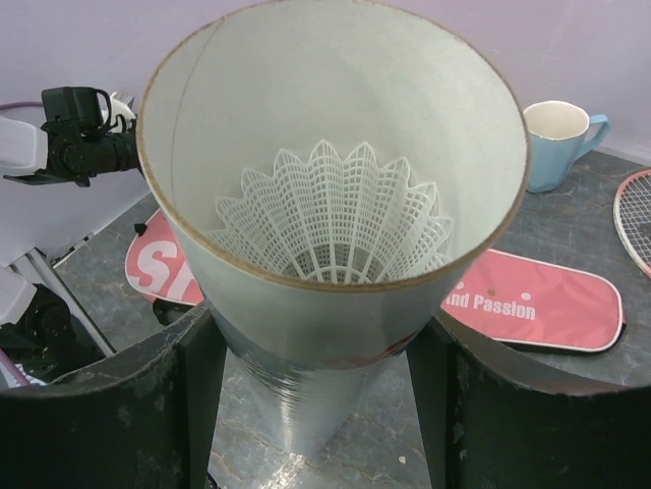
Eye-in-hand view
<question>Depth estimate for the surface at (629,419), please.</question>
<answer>I'd estimate 4.5 cm.</answer>
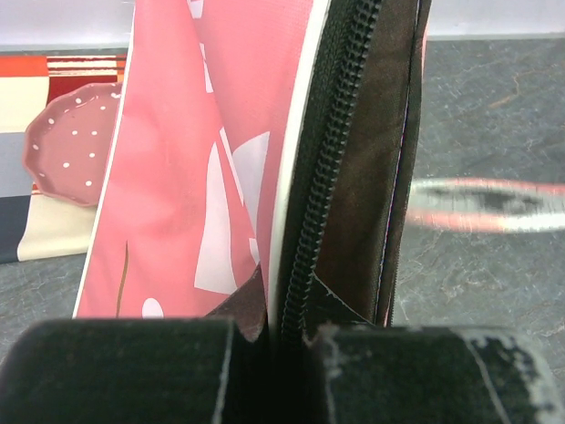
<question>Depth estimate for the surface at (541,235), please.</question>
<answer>I'd estimate 48.9 cm.</answer>
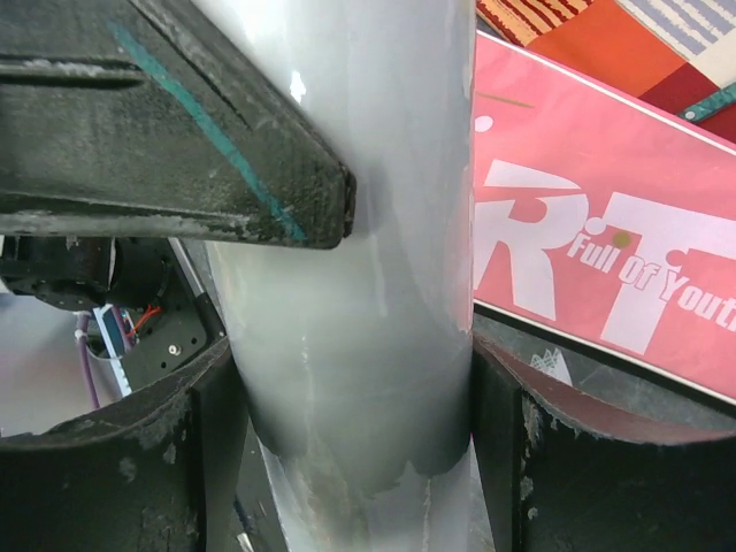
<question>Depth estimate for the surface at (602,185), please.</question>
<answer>I'd estimate 31.8 cm.</answer>
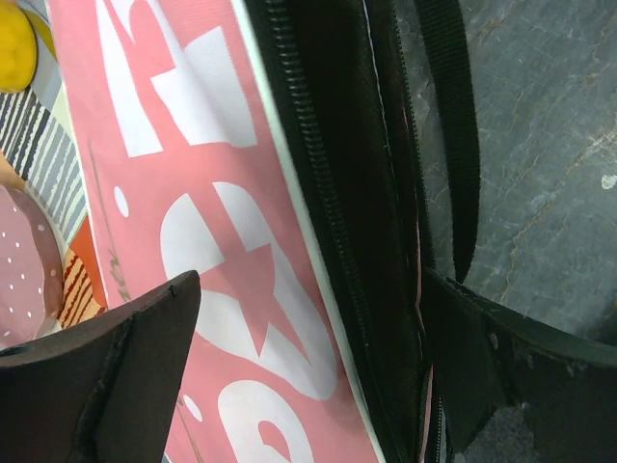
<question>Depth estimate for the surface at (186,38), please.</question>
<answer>I'd estimate 11.9 cm.</answer>
